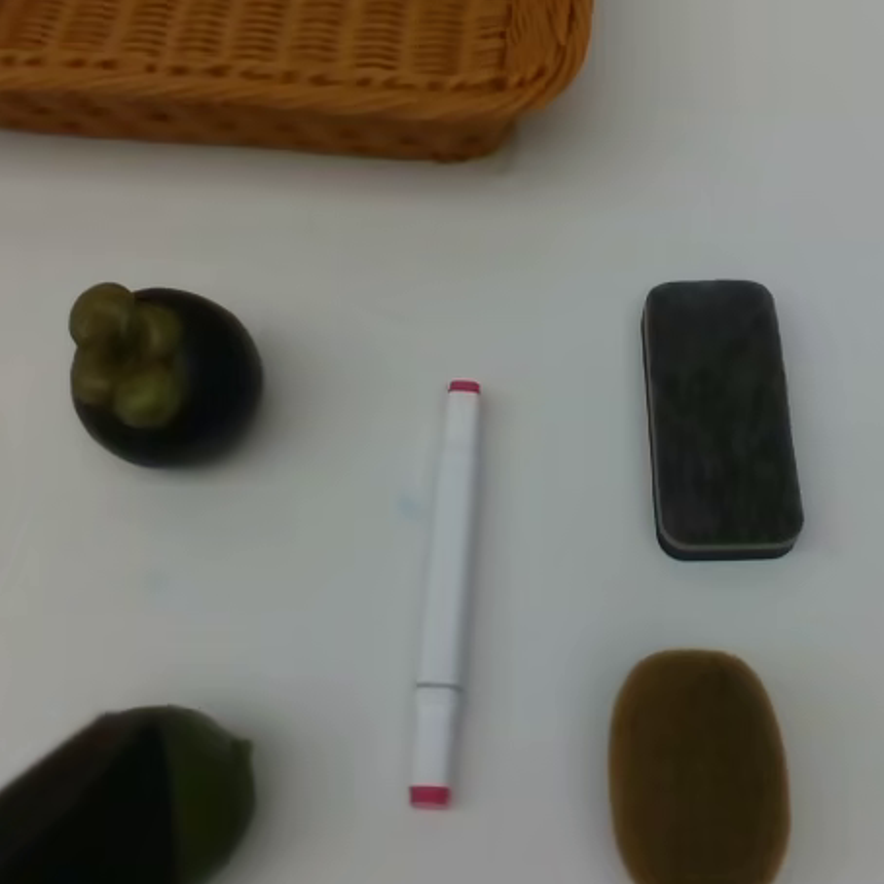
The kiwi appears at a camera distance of 34.3 cm.
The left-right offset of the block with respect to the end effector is 6.0 cm right.
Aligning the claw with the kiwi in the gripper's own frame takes 4.1 cm right and 14.0 cm down.
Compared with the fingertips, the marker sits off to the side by 3.8 cm left.
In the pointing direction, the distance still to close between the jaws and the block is 29.8 cm.
